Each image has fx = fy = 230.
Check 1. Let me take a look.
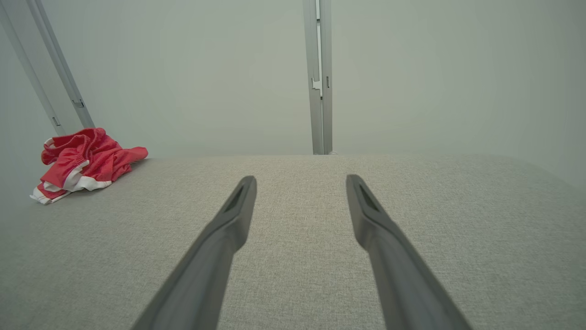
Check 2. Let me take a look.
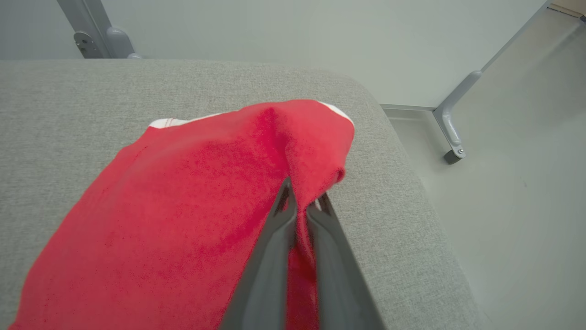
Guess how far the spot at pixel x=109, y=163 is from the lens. 165 mm
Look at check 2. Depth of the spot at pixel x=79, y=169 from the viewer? 162 mm
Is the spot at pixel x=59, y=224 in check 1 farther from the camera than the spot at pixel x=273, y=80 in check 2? Yep
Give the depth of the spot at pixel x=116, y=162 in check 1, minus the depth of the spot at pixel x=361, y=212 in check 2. 266 mm
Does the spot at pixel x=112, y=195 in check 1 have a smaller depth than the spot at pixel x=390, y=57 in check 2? Yep
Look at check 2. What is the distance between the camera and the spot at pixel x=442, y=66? 555 mm
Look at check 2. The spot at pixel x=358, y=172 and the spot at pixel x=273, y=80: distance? 141 mm
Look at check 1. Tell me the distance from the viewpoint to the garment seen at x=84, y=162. 410 mm
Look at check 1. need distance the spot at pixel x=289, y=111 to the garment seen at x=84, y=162 522 mm
